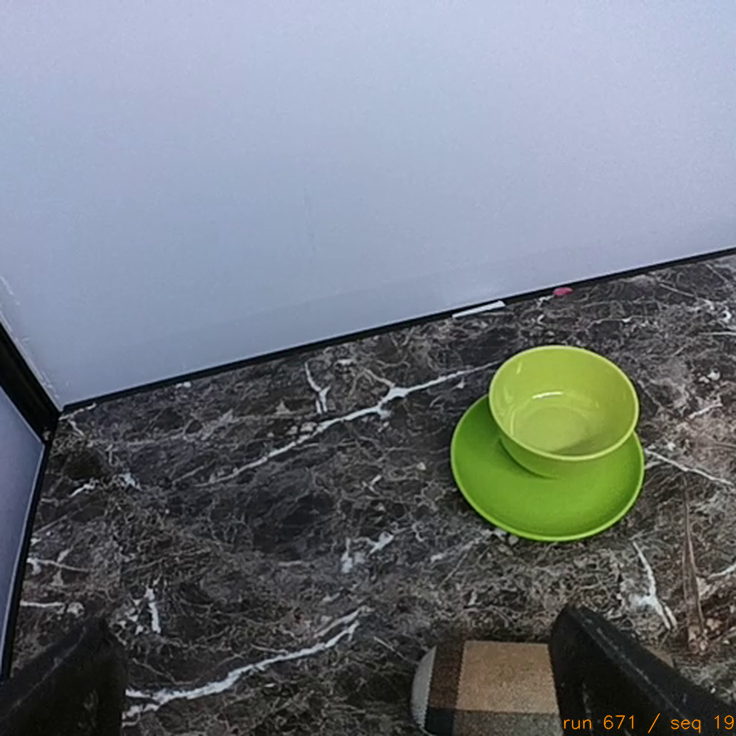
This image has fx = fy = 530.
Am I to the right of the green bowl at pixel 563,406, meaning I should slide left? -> no
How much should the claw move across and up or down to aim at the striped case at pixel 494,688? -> right 87 millimetres, then down 168 millimetres
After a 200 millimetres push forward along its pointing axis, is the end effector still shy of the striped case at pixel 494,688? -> no
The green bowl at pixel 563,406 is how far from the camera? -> 398 millimetres
